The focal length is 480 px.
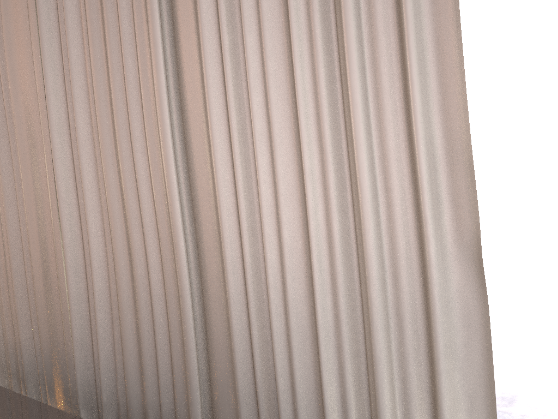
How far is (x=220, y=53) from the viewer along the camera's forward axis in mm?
1044

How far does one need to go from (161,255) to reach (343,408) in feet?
1.83

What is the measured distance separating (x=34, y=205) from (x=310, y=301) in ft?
3.36

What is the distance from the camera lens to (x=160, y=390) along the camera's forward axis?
4.09 ft

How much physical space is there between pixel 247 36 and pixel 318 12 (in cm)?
16

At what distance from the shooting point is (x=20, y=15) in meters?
1.48

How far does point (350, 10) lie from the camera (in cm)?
83

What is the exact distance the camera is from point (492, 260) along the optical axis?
3732 mm

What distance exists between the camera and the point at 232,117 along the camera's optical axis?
1.02 m

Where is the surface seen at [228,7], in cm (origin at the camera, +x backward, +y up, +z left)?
(-102, 38, 11)

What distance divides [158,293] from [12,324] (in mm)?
785

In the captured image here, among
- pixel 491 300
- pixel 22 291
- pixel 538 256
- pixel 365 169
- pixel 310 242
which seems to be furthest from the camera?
pixel 538 256

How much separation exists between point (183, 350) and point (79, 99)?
2.43 ft

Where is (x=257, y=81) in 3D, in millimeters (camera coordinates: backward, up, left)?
(-970, 210, 43)

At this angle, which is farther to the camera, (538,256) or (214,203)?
(538,256)

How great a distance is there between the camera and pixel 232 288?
1.06 m

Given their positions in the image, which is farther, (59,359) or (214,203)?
(59,359)

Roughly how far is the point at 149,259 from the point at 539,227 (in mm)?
4822

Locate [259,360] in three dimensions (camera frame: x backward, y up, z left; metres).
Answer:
(-1.05, -0.38, 0.04)

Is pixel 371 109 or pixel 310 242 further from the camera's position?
pixel 310 242

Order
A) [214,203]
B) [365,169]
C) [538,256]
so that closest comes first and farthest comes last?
[365,169]
[214,203]
[538,256]

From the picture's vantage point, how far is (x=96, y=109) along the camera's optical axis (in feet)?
4.23

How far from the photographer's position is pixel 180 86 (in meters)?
1.14
